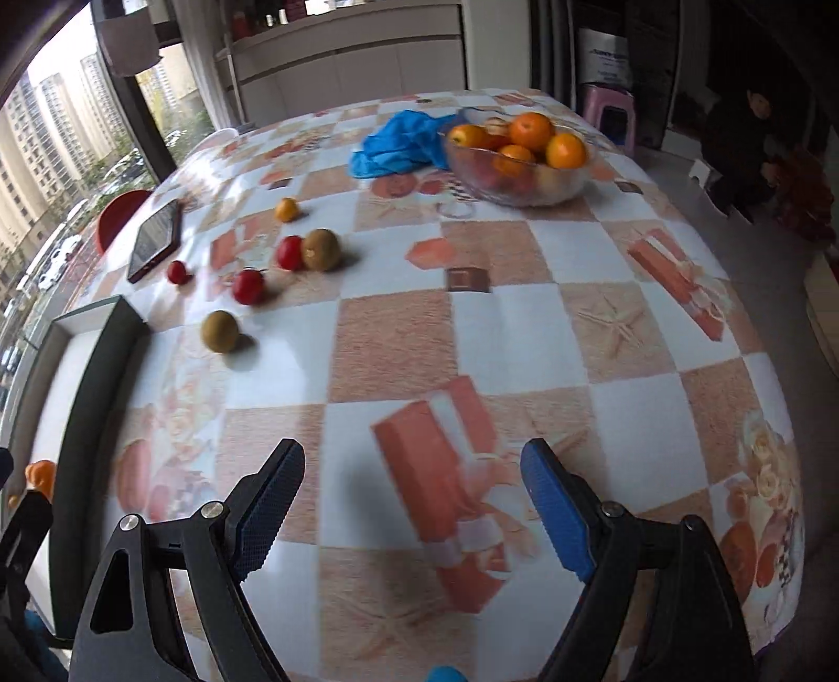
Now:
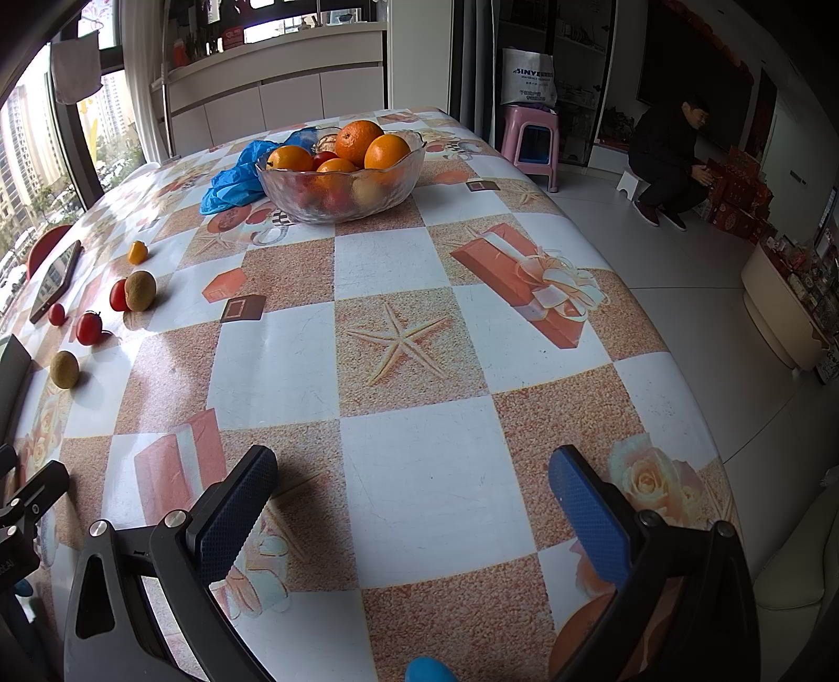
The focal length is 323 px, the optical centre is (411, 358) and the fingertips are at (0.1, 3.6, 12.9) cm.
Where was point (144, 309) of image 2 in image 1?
[327, 269]
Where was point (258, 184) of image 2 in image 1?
[422, 155]
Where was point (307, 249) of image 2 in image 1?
[506, 229]
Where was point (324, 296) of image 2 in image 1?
[546, 277]
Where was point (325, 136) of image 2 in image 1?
[488, 118]
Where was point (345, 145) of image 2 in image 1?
[523, 134]
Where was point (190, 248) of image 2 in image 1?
[361, 211]
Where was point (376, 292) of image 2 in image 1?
[587, 280]
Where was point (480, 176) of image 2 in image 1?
[623, 177]
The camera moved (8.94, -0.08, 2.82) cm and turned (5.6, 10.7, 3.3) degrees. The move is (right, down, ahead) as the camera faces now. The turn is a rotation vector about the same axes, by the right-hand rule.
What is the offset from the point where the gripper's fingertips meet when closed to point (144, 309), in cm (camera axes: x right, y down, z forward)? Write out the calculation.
Match in image 1: (327, 269)
Lens distortion: too large to triangulate
Depth by eye ≈ 16.3 cm
Right of the camera ≈ -18.3 cm
Down from the camera ≈ -3.4 cm
Offset = (right, down, depth) - fingertips = (-18.3, -3.4, 16.3) - (0.1, 3.6, 12.9) = (-18.4, -7.0, 3.4) cm
Would the fingertips close on that exact spot? no
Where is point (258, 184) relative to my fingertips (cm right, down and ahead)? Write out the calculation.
Match in image 1: (422, 155)
Lens distortion: too large to triangulate
Depth by eye ≈ 23.9 cm
Right of the camera ≈ -14.0 cm
Down from the camera ≈ -15.9 cm
Offset = (right, down, depth) - fingertips = (-14.0, -15.9, 23.9) - (0.1, 3.6, 12.9) = (-14.1, -19.5, 11.0) cm
Would the fingertips close on that exact spot? no
